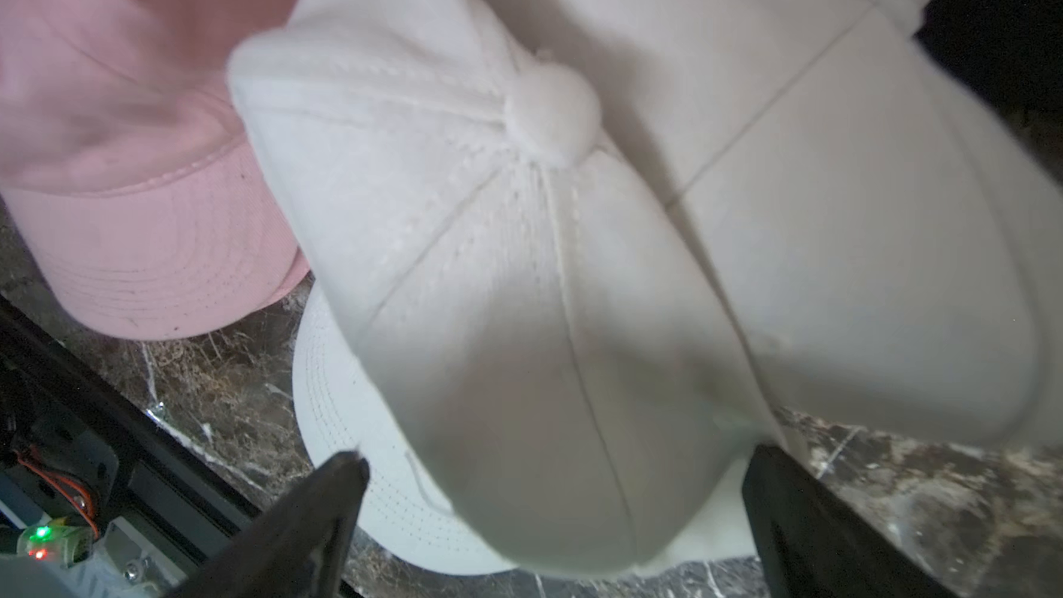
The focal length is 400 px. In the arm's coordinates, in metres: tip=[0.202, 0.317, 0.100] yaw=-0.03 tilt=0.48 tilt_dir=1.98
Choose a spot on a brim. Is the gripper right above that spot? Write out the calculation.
Brim: at (161, 262)
Going straight down, the gripper lands at: (602, 354)
Gap right in the image ≈ -0.173 m
Gap up in the image ≈ 0.040 m
Image right, in the arm's axes = (cos(yaw), sin(yaw)) = (cos(-0.03), sin(-0.03)) = (1.000, -0.030)
Image up, in the arm's axes = (-sin(yaw), cos(yaw)) = (0.030, 1.000)
Move = gap right · image right + gap up · image up = -0.173 · (1.000, -0.030) + 0.040 · (0.030, 1.000) = (-0.172, 0.045) m
Goal = tip + move = (0.202, 0.317) + (-0.172, 0.045) = (0.030, 0.362) m
Distance to move = √((-0.172)² + 0.045²) = 0.178 m
Lined up (within 0.02 m)? 0.178 ≥ 0.02, so no
